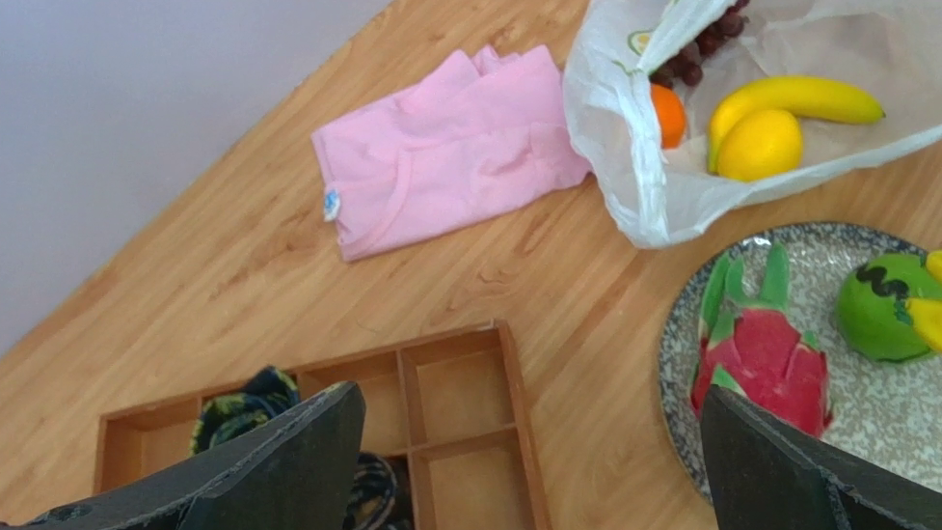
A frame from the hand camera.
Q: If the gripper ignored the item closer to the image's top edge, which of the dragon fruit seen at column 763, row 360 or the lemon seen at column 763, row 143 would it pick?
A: The dragon fruit
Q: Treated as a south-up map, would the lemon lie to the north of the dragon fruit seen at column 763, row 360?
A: No
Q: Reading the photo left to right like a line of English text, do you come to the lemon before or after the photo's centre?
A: After
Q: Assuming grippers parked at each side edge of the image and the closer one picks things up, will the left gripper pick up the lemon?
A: No
